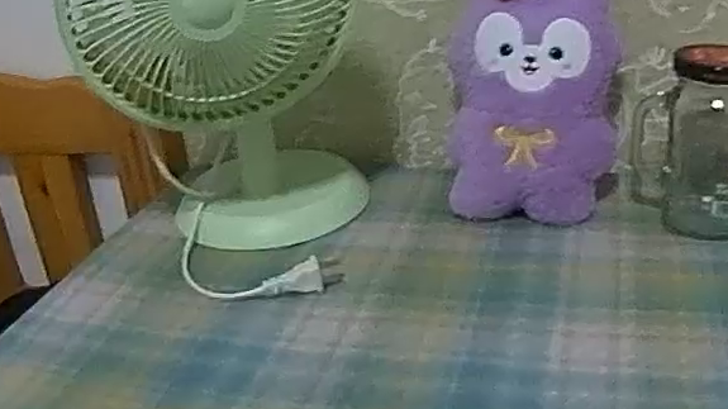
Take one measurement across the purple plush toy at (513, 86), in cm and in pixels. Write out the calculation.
True size: about 12.1 cm
Edge pixels: (457, 86), (608, 86)
Size in the image = 608 - 457 = 151 px
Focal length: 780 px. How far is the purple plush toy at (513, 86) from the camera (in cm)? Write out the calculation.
Depth = focal length * true size / size in the image = 780 * 12.1 / 151 = 62.5 cm
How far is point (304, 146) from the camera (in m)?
0.770
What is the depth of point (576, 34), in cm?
59.3
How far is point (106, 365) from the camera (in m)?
0.489
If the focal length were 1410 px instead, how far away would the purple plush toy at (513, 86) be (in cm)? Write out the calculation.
Depth = focal length * true size / size in the image = 1410 * 12.1 / 151 = 113.0 cm
